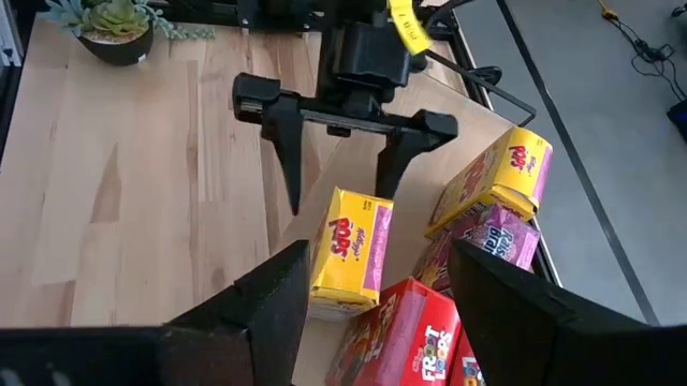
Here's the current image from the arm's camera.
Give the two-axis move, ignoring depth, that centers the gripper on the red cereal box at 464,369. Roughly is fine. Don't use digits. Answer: five centimetres right / eleven centimetres down
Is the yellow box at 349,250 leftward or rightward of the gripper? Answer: left
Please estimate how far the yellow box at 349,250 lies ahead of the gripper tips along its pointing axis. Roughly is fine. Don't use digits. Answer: nine centimetres
